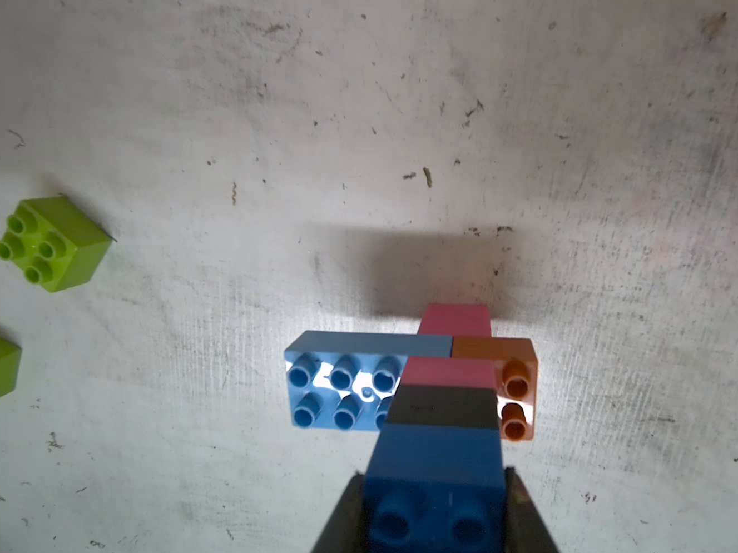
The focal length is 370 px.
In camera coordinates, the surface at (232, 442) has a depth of 23.9 cm.
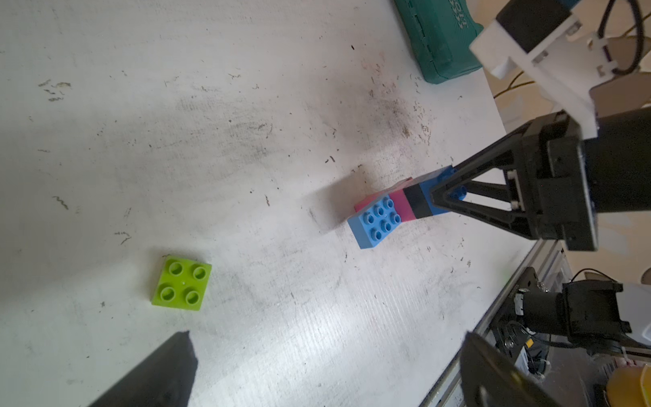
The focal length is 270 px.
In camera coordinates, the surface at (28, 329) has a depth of 16.5 cm.
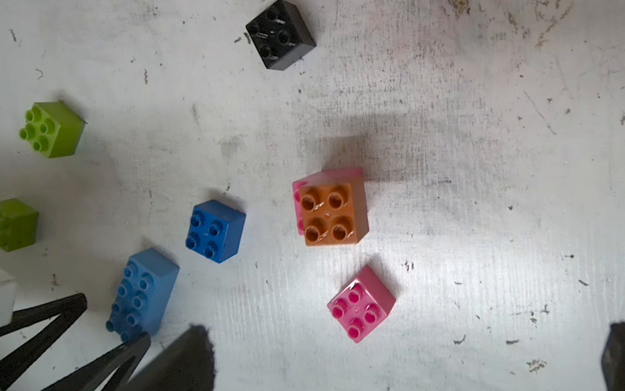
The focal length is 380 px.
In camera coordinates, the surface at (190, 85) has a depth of 31.5 cm.
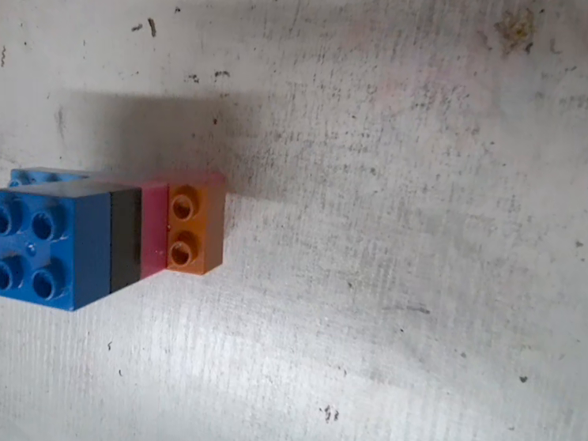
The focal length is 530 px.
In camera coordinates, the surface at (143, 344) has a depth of 26.9 cm.
